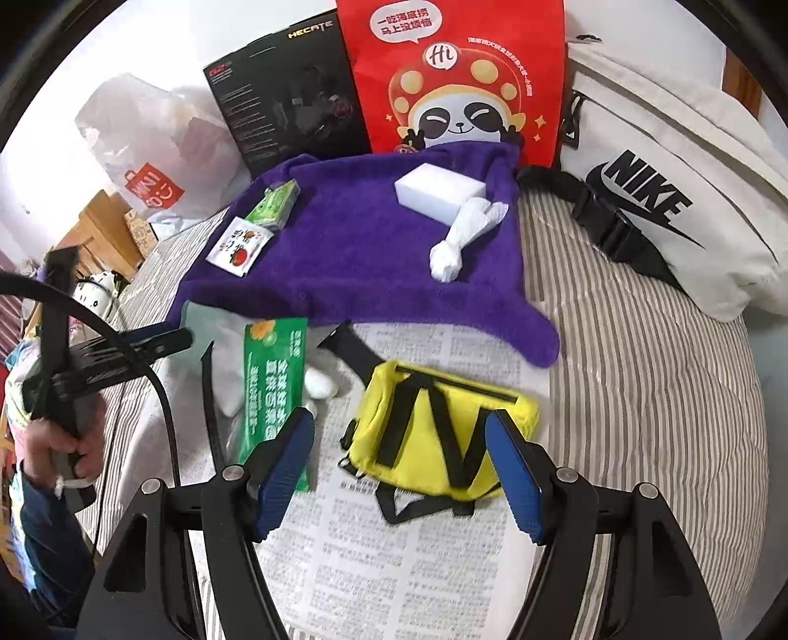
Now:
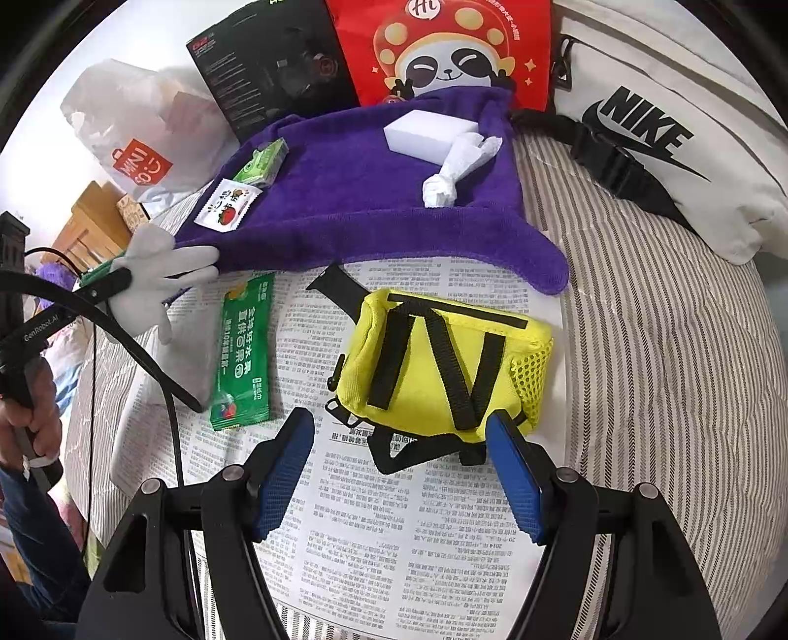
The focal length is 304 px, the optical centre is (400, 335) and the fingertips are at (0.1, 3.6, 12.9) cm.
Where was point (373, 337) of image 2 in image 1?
[382, 409]
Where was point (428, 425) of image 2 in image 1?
[426, 483]
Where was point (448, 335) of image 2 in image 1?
[448, 408]
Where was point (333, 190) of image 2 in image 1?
[343, 246]
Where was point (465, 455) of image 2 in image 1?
[456, 510]
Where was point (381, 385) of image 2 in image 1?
[388, 448]
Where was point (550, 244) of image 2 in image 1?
[545, 322]
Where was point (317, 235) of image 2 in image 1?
[328, 294]
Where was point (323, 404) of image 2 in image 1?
[334, 458]
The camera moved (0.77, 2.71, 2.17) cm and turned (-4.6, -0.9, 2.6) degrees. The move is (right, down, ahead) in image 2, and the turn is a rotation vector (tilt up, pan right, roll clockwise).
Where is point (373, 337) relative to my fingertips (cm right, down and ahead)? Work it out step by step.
Same point in image 1: (382, 409)
Lens distortion: small
Corrected for the turn = (382, 409) rotated by (4.6, 0.9, -2.6) degrees = (390, 384)
Parallax in y = 384 - 337 = 47 px
Pixels from centre = 384 - 335 = 49 px
Depth = (focal length * move down - pixels from centre * move ahead) / parallax = (304 * 2.71 - 49 * 2.17) / 47 = (823.84 - 106.33) / 47 = 717.51 / 47 = 15.3 cm
Right of the camera = (x - centre x) * depth / focal length = (373 - 400) * 15.3 / 304 = -1.4 cm
Down from the camera = (y - centre y) * depth / focal length = (337 - 335) * 15.3 / 304 = 0.1 cm
Offset = (right, down, depth) - fingertips = (-1.4, 0.1, 15.3) - (0.1, 3.6, 12.9) = (-1.5, -3.5, 2.4) cm
Between the fingers? no
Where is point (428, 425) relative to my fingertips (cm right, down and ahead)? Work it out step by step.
Same point in image 1: (426, 483)
Lens distortion: too large to triangulate
Depth by eye: about 14.1 cm
Right of the camera = (x - centre x) * depth / focal length = (428 - 400) * 14.1 / 304 = 1.3 cm
Down from the camera = (y - centre y) * depth / focal length = (425 - 335) * 14.1 / 304 = 4.2 cm
Offset = (right, down, depth) - fingertips = (1.3, 4.2, 14.1) - (0.1, 3.6, 12.9) = (1.2, 0.6, 1.2) cm
Between the fingers? maybe
